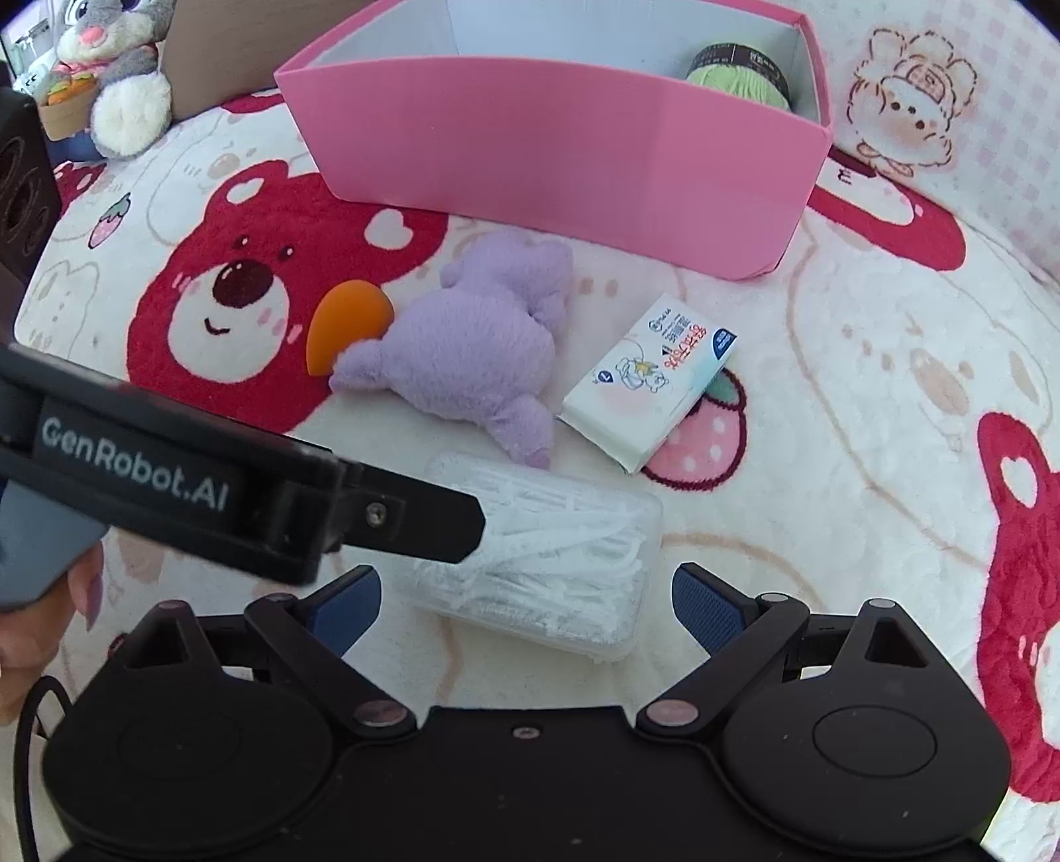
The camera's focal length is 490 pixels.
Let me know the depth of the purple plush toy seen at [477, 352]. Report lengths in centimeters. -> Depth: 19.6 centimeters.
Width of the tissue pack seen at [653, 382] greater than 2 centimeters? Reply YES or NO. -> YES.
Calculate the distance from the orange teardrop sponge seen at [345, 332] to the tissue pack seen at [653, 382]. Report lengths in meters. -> The distance is about 0.143 meters.
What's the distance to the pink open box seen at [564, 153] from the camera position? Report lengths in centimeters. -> Estimated at 20.1 centimeters.
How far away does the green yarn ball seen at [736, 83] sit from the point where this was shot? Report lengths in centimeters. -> Roughly 20.2 centimeters from the viewpoint.
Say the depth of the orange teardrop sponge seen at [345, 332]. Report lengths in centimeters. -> The camera is 21.9 centimeters from the orange teardrop sponge seen at [345, 332].
